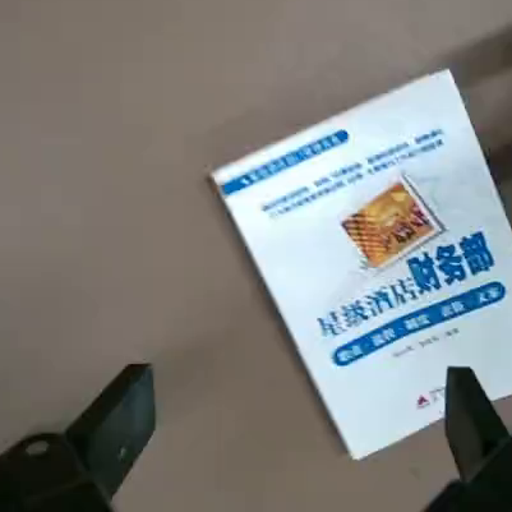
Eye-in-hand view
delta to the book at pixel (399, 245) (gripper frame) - right 0.054 m, up 0.003 m and forward 0.196 m
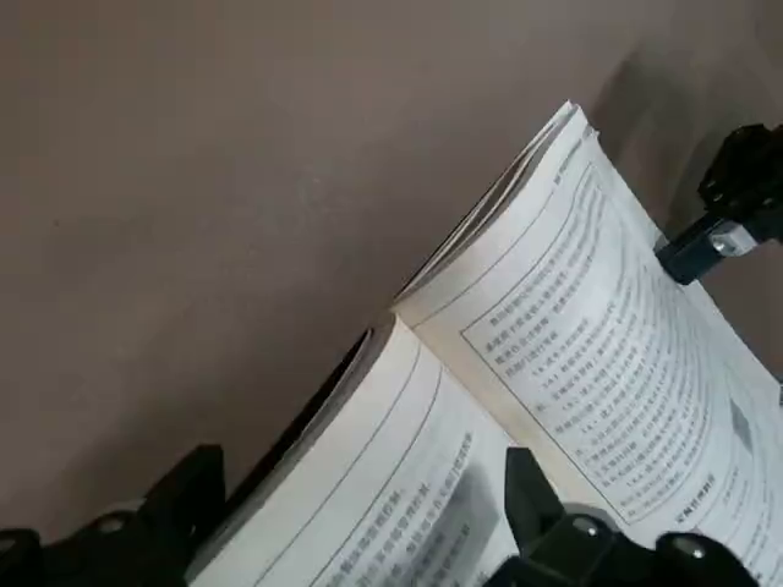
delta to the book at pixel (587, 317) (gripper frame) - right 0.086 m, up 0.039 m and forward 0.042 m
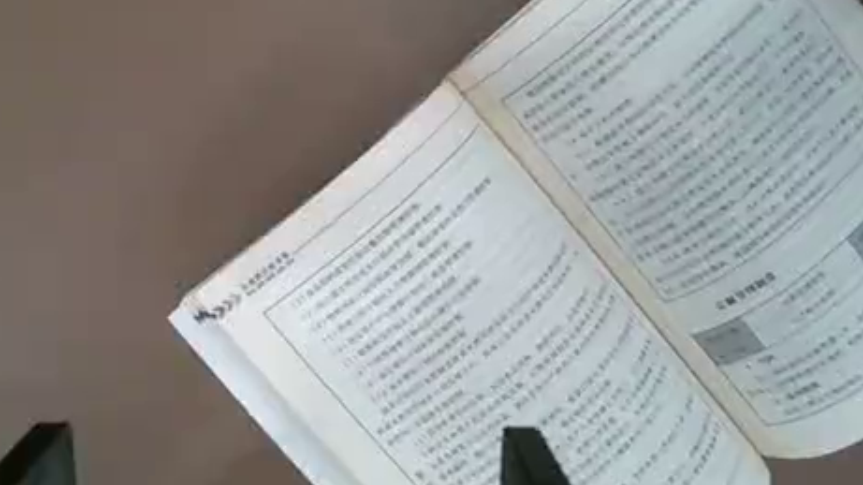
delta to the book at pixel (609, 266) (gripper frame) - right 0.129 m, up 0.000 m and forward 0.170 m
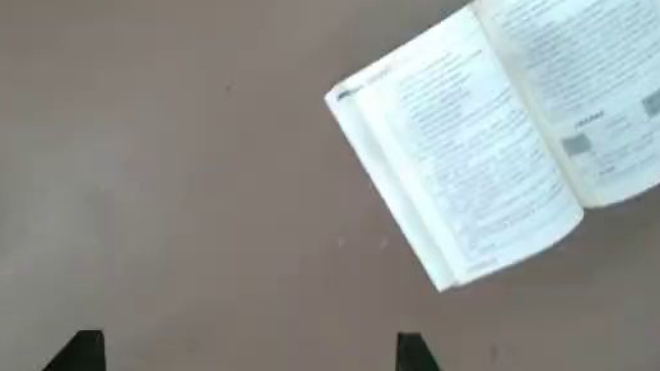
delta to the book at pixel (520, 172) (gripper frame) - right 0.230 m, up 0.017 m and forward 0.319 m
